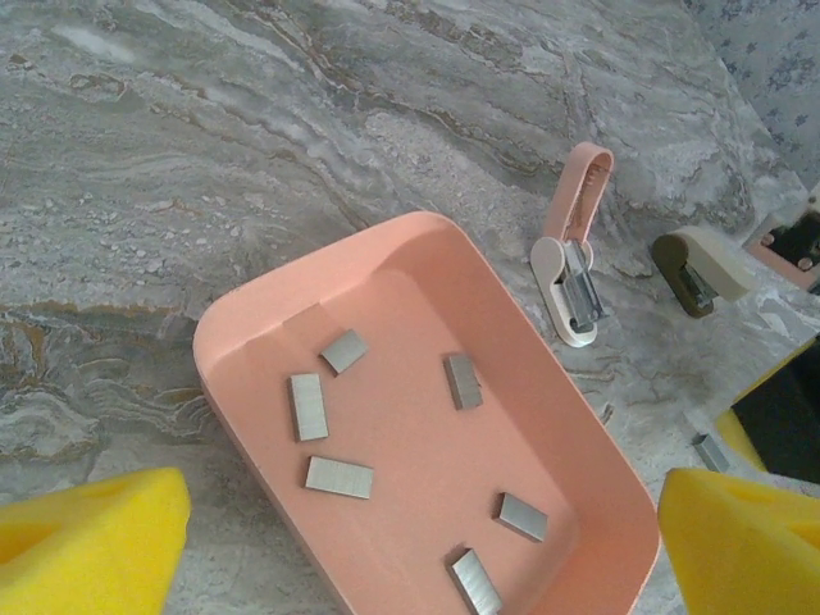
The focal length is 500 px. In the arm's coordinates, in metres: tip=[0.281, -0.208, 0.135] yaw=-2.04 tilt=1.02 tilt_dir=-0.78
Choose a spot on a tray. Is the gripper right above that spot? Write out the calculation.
Tray: pixel (244, 320)
Going straight down, the gripper lands at: (288, 537)
Offset right in the picture ≈ -0.028 m
Offset up in the picture ≈ 0.075 m
Picture right, in the arm's axes = (cos(yaw), sin(yaw)) = (cos(-2.04), sin(-2.04)) = (-0.452, -0.892)
Picture up, in the arm's axes = (-sin(yaw), cos(yaw)) = (0.892, -0.452)
Move = offset right × picture right + offset up × picture up = -0.028 × (-0.452, -0.892) + 0.075 × (0.892, -0.452) = (0.080, -0.009) m
Goal = tip + move = (0.281, -0.208) + (0.080, -0.009) = (0.361, -0.217) m
Distance to move = √(0.080² + (-0.009)²) = 0.081 m
Lined up (within 0.02 m)? 0.081 ≥ 0.02, so no
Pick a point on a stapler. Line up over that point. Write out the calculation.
Stapler: pixel (573, 276)
Going straight down, the gripper lands at: (288, 537)
Offset right in the picture ≈ 0.147 m
Offset up in the picture ≈ 0.143 m
Picture right, in the arm's axes = (cos(yaw), sin(yaw)) = (cos(-2.04), sin(-2.04)) = (-0.452, -0.892)
Picture up, in the arm's axes = (-sin(yaw), cos(yaw)) = (0.892, -0.452)
Move = offset right × picture right + offset up × picture up = 0.147 × (-0.452, -0.892) + 0.143 × (0.892, -0.452) = (0.061, -0.196) m
Goal = tip + move = (0.281, -0.208) + (0.061, -0.196) = (0.342, -0.404) m
Distance to move = √(0.061² + (-0.196)²) = 0.205 m
Lined up before moving (within 0.02 m)? 0.205 ≥ 0.02, so no
